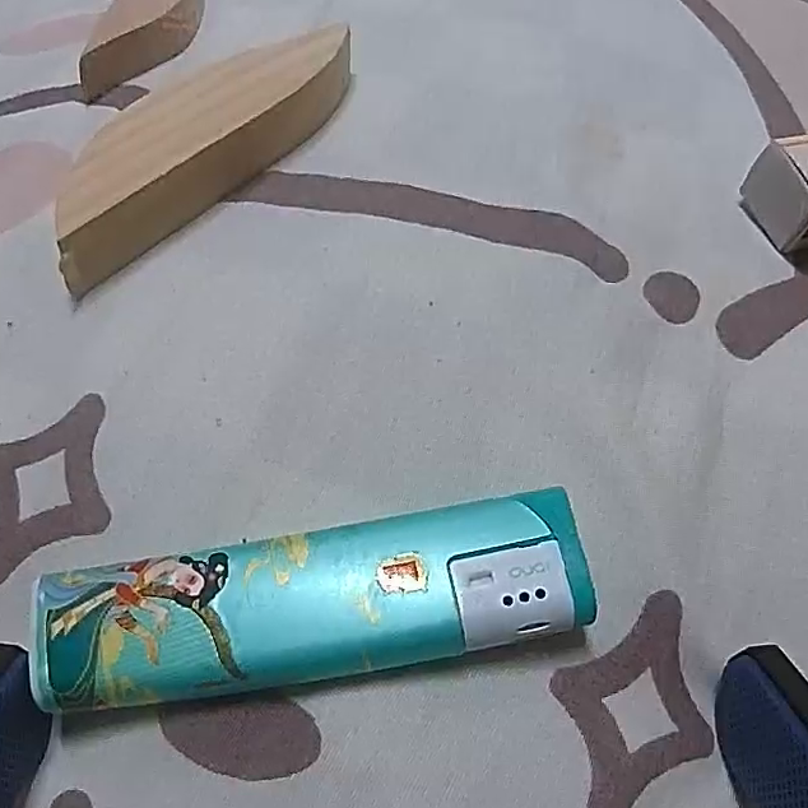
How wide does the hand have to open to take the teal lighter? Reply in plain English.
My estimate is 2.0 cm.
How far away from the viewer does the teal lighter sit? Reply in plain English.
I'd estimate 10.2 cm.
